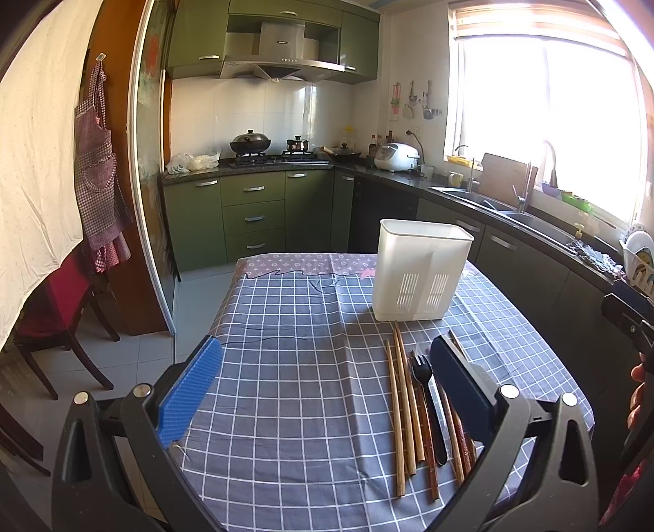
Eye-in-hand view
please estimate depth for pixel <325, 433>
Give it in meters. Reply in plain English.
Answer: Estimated at 0.23 m.
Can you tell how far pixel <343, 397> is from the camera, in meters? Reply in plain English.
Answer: It's about 0.28 m away.
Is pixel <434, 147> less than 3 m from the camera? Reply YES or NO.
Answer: YES.
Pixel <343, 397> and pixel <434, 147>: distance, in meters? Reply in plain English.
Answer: roughly 1.85 m
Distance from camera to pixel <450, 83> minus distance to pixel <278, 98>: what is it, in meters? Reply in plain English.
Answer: Roughly -0.59 m.
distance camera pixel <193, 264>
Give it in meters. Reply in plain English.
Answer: Somewhere near 1.71 m.
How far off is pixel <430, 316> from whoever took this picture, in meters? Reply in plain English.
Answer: Around 0.40 m.
